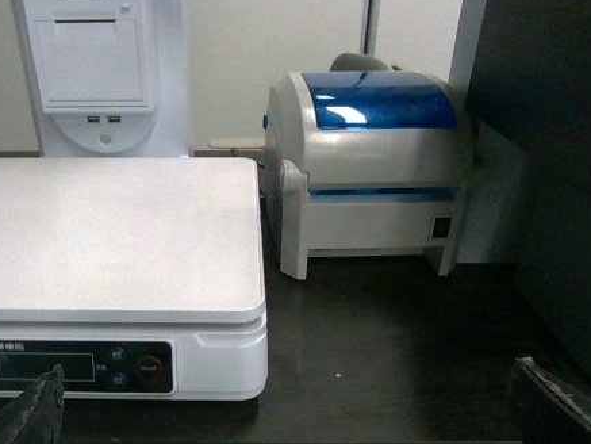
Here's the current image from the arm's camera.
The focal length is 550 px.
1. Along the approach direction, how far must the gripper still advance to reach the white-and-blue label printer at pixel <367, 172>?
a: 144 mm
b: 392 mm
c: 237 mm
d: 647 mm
b
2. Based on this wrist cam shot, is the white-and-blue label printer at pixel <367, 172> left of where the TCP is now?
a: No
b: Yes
a
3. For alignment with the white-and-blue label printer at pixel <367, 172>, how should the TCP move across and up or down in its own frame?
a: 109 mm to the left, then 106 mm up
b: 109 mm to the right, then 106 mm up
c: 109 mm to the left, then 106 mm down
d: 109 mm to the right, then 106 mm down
d
